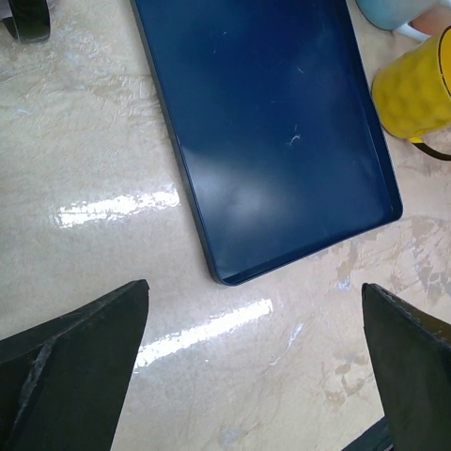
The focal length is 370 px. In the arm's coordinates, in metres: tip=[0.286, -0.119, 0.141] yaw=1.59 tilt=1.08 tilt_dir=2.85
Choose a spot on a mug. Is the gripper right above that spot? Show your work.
Mug: pixel (435, 86)
Going straight down, the gripper lands at: (167, 286)
Error right in the image ≈ 0.210 m
Error up in the image ≈ 0.177 m
Image right, in the arm's axes = (cos(yaw), sin(yaw)) = (cos(1.59), sin(1.59)) = (-0.019, 1.000)
Image up, in the arm's axes = (-sin(yaw), cos(yaw)) = (-1.000, -0.019)
Move = error right × image right + error up × image up = 0.210 × (-0.019, 1.000) + 0.177 × (-1.000, -0.019) = (-0.181, 0.207) m
Goal = tip + move = (0.286, -0.119) + (-0.181, 0.207) = (0.105, 0.088) m
Length of the move = √((-0.181)² + 0.207²) = 0.275 m
Lined up (within 0.02 m)? 0.275 ≥ 0.02, so no
